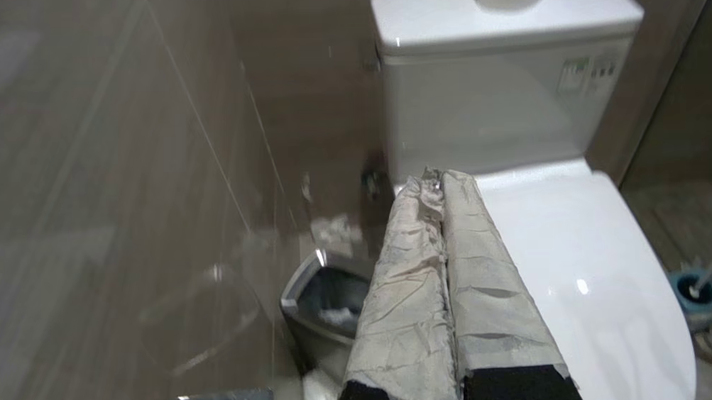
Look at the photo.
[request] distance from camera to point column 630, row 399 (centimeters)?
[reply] about 58.6 cm
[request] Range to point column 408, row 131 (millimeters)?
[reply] about 830 mm
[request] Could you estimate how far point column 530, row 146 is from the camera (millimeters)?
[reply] about 890 mm
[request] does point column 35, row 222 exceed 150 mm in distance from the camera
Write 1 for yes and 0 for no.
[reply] 1
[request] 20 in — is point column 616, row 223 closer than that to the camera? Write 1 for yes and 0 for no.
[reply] 0
